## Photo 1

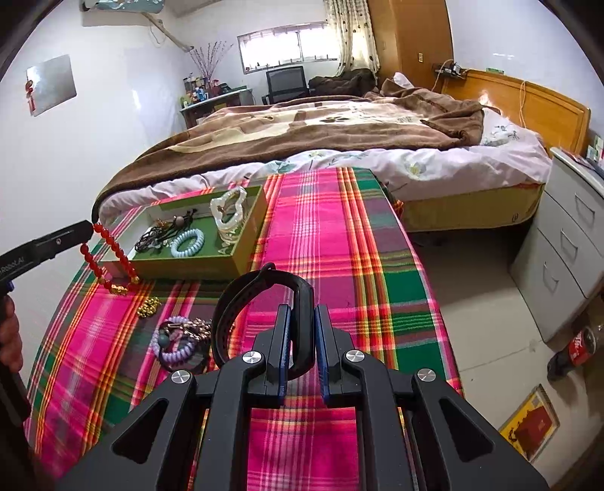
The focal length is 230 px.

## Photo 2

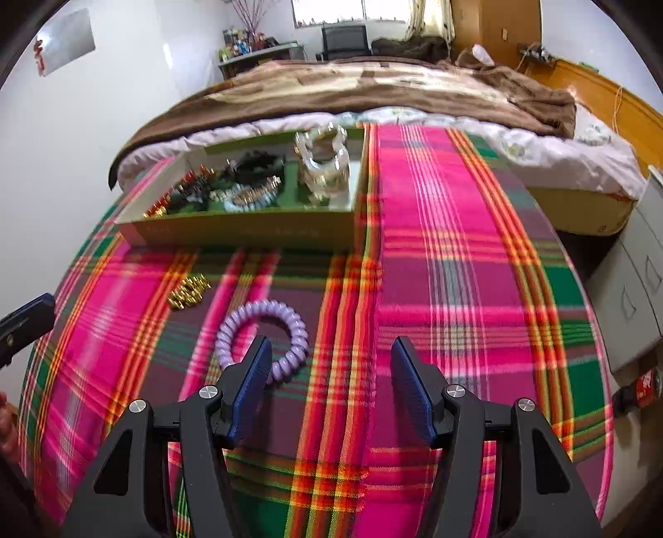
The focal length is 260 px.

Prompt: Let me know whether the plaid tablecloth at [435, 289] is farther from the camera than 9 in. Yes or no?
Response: No

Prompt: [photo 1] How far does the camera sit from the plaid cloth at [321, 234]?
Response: Around 10.8 in

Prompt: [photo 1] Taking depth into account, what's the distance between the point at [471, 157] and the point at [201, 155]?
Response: Around 36.8 in

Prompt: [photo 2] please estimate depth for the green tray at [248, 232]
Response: Around 6.7 in

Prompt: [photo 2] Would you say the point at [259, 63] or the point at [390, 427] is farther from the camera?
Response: The point at [259, 63]

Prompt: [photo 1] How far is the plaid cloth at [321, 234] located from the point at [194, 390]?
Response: Around 9.1 in

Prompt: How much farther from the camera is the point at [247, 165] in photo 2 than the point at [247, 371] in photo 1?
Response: 6.5 in

